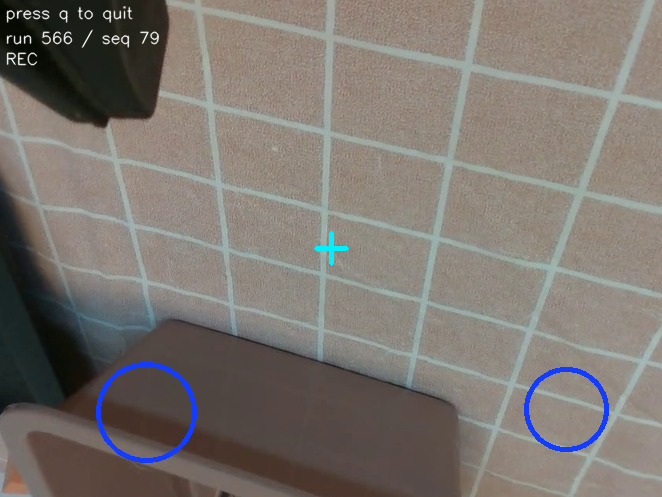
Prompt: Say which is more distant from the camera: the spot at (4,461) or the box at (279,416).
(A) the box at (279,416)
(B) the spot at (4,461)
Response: B

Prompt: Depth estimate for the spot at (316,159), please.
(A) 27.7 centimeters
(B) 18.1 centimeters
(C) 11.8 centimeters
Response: A

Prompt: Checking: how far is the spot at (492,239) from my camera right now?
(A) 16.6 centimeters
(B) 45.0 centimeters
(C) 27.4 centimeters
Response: C

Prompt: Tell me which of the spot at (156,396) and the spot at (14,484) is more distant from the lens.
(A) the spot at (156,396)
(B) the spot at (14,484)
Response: B

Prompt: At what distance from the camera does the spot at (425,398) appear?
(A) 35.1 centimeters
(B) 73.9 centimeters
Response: A

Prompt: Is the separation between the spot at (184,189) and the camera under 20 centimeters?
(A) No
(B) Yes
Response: A

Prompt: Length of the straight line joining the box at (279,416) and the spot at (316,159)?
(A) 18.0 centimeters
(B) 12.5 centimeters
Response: B

